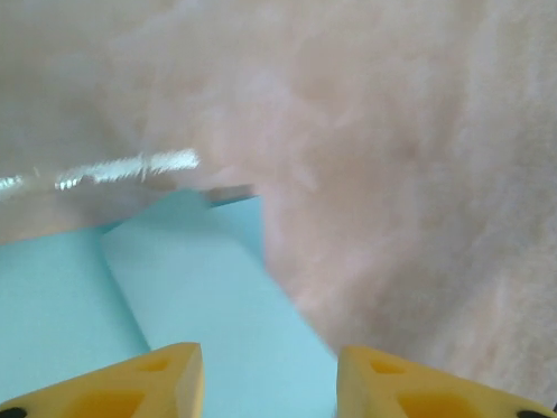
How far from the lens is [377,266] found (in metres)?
0.230

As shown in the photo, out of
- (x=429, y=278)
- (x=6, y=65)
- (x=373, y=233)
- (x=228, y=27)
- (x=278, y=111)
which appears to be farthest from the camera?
(x=429, y=278)

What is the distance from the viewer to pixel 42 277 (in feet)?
0.378

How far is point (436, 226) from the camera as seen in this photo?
27.2 centimetres

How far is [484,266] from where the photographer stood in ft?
1.091

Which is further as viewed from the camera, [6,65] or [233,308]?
[233,308]

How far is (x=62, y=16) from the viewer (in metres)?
0.112

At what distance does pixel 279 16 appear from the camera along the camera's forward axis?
165mm

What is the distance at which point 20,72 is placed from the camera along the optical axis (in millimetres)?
107

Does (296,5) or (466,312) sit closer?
(296,5)

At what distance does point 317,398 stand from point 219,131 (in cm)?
13.1

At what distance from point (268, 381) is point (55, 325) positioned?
9.2cm

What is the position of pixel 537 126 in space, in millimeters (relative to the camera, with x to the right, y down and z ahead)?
(227, -73, 388)

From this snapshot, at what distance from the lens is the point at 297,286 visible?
0.187 meters

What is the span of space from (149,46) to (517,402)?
125 mm

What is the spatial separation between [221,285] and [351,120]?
3.81 inches

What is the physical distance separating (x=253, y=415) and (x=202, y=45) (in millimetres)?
140

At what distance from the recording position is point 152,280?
13.9 centimetres

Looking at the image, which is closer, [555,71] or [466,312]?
[466,312]

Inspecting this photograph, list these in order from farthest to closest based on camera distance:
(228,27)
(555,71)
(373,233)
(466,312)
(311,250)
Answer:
(555,71)
(466,312)
(373,233)
(311,250)
(228,27)

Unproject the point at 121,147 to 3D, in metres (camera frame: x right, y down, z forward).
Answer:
(-0.046, -0.018, 0.127)

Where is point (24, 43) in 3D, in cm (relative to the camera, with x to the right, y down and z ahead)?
(-6.3, -4.1, 10.7)

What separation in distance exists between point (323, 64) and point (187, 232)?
0.304 feet
